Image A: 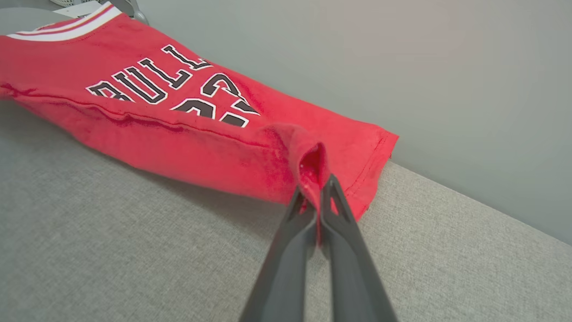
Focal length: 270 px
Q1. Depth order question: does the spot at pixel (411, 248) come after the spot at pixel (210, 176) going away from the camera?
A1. Yes

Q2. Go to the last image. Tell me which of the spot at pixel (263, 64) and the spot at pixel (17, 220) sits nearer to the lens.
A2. The spot at pixel (17, 220)

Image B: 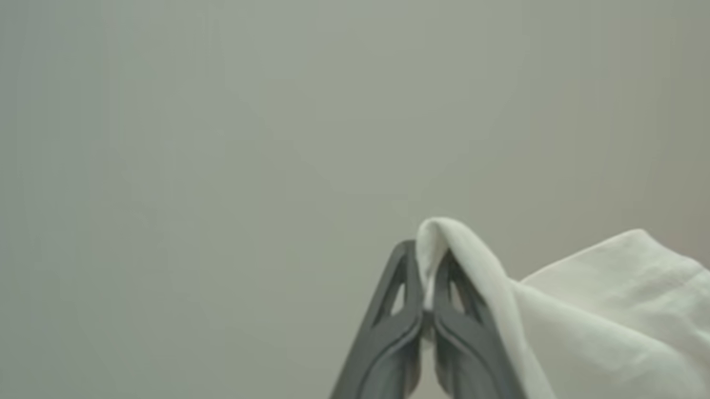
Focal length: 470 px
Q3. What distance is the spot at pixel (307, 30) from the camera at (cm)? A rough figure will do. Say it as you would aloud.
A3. Thirty-eight centimetres

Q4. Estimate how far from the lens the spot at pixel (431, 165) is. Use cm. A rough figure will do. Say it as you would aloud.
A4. Thirty-seven centimetres

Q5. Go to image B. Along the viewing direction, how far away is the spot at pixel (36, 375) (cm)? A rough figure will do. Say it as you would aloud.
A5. Forty centimetres

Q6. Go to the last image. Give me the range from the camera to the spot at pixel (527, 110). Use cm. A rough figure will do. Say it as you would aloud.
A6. Thirty-six centimetres

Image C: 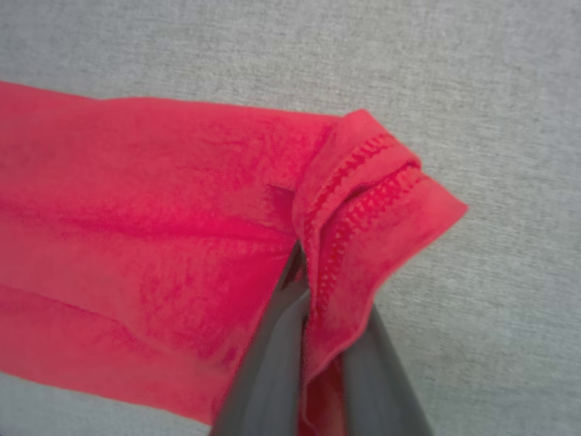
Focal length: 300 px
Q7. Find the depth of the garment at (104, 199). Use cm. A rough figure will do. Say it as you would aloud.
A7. Thirteen centimetres

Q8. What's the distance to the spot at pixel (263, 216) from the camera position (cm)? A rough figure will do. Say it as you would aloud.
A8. Twelve centimetres

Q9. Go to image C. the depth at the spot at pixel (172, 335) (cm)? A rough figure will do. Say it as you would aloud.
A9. Thirteen centimetres

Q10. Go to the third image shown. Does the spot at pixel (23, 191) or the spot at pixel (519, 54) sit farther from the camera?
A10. The spot at pixel (23, 191)

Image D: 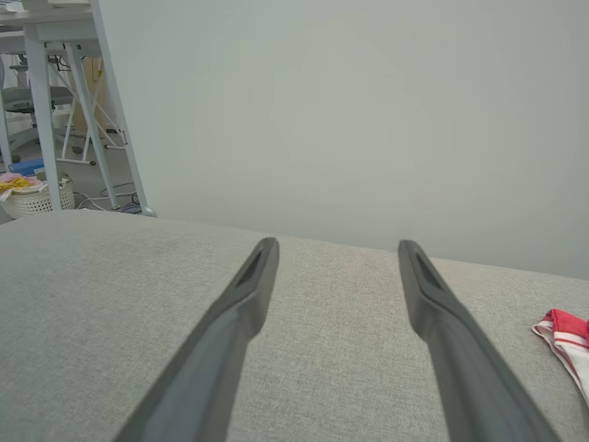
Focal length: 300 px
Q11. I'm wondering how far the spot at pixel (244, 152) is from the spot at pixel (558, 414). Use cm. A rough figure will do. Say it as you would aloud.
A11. Sixty-eight centimetres

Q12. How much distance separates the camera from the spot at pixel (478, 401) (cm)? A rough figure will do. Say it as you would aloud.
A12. Five centimetres

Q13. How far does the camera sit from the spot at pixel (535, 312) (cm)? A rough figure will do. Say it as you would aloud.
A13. Thirty-one centimetres

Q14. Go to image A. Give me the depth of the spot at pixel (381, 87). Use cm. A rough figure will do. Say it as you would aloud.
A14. Forty-two centimetres

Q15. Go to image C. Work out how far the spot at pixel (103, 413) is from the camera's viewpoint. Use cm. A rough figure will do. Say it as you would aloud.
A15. Fifteen centimetres

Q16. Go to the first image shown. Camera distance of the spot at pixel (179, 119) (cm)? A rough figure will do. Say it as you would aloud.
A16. Nineteen centimetres

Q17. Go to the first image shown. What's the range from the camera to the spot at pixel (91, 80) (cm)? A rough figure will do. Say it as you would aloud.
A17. Twenty-seven centimetres

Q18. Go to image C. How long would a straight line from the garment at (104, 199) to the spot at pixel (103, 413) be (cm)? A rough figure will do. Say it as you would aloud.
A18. Ten centimetres

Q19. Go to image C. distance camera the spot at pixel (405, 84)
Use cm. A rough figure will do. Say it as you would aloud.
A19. Eleven centimetres

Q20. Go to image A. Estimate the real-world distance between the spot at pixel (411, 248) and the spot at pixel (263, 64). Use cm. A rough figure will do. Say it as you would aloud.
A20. Forty-five centimetres

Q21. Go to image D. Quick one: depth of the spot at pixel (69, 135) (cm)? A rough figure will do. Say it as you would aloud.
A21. Two hundred sixty-three centimetres

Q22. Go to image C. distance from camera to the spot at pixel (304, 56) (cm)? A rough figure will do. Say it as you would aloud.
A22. Twelve centimetres

